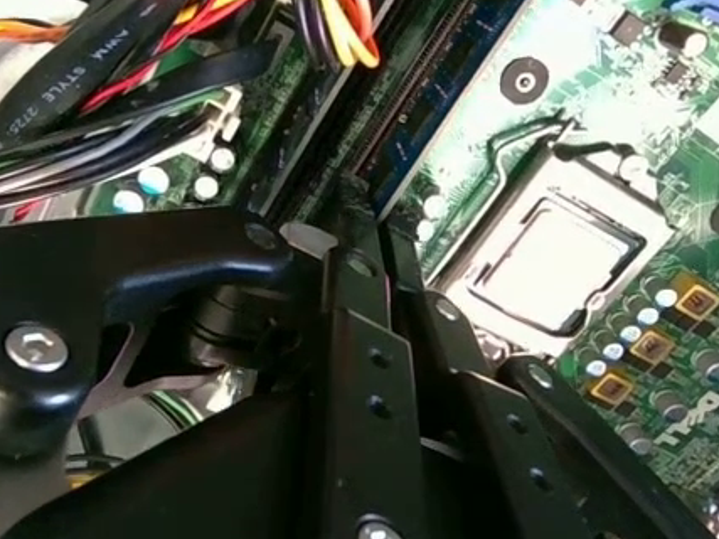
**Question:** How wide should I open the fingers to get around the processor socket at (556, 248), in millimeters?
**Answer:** ~55 mm

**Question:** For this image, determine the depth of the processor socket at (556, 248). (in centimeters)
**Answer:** ~18.2 cm

